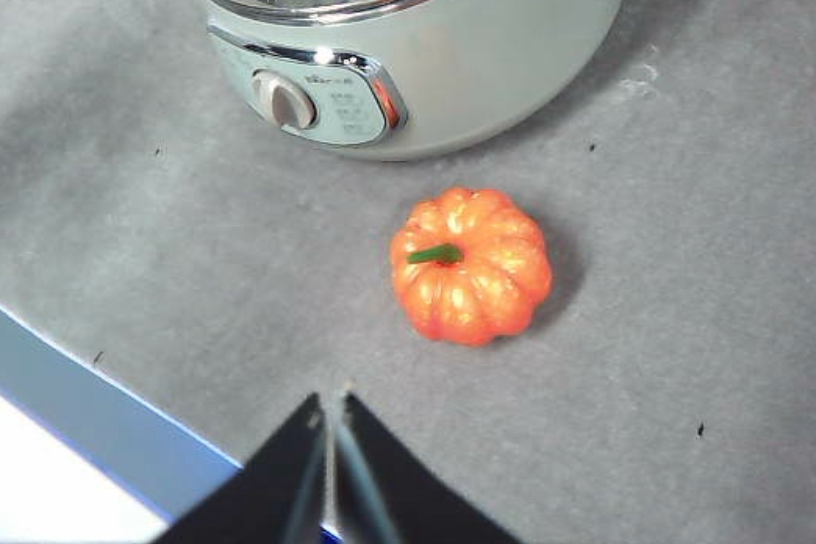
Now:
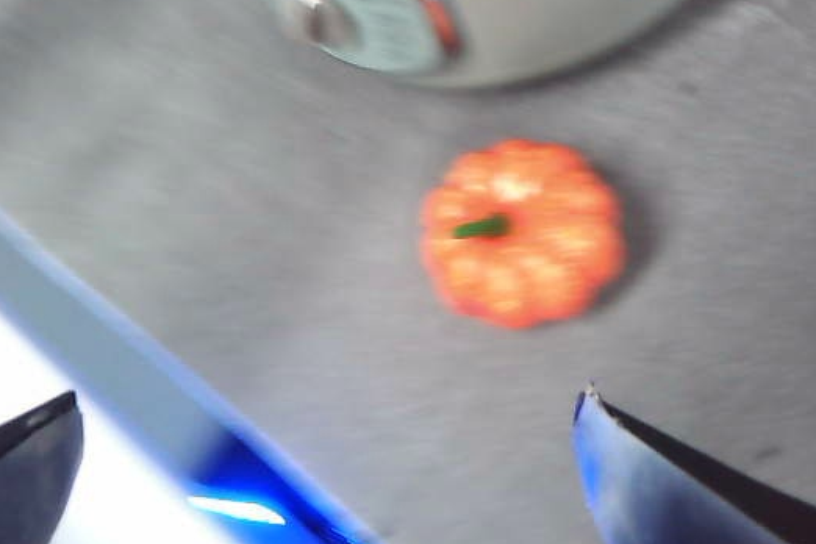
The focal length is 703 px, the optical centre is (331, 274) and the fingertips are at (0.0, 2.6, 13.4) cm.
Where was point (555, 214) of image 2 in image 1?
[495, 241]
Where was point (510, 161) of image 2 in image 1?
[453, 204]
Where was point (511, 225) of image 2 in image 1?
[459, 252]
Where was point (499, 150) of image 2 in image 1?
[442, 198]
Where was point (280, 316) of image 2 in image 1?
[270, 364]
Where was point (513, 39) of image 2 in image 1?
[445, 111]
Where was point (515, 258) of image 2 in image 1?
[465, 278]
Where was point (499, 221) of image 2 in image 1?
[449, 247]
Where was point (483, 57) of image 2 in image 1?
[422, 126]
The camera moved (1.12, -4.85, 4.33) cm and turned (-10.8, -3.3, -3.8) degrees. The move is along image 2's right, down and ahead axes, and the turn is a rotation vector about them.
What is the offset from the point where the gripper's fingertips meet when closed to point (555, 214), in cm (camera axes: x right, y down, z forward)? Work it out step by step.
Match in image 1: (495, 241)
Lens distortion: small
Corrected for the turn = (495, 241) rotated by (10.8, 3.3, 3.8) degrees = (550, 117)
Parallax in y = 117 - 214 = -97 px
Pixels from centre = 117 - 274 = -157 px
Depth = (focal length * move down - pixels from centre * move ahead) / parallax = (703 * (-4.85) - (-157) * 4.33) / (-97) = (-3409.55 - (-679.81)) / (-97) = -2729.74 / (-97) = 28.1 cm
Right of the camera = (x - centre x) * depth / focal length = (555 - 331) * 28.1 / 703 = 9.0 cm
Down from the camera = (y - centre y) * depth / focal length = (214 - 274) * 28.1 / 703 = -2.4 cm
Offset = (right, down, depth) - fingertips = (9.0, -2.4, 28.1) - (0.0, 2.6, 13.4) = (9.0, -5.0, 14.7) cm
Between the fingers? no
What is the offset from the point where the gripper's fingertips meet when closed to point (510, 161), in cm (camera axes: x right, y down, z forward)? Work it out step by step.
Match in image 1: (453, 204)
Lens distortion: small
Corrected for the turn = (453, 204) rotated by (10.8, 3.3, 3.8) degrees = (510, 74)
Parallax in y = 74 - 161 = -87 px
Pixels from centre = 74 - 274 = -200 px
Depth = (focal length * move down - pixels from centre * move ahead) / parallax = (703 * (-4.85) - (-200) * 4.33) / (-87) = (-3409.55 - (-866)) / (-87) = -2543.55 / (-87) = 29.2 cm
Right of the camera = (x - centre x) * depth / focal length = (510 - 331) * 29.2 / 703 = 7.4 cm
Down from the camera = (y - centre y) * depth / focal length = (161 - 274) * 29.2 / 703 = -4.7 cm
Offset = (right, down, depth) - fingertips = (7.4, -4.7, 29.2) - (0.0, 2.6, 13.4) = (7.4, -7.3, 15.8) cm
Between the fingers? no
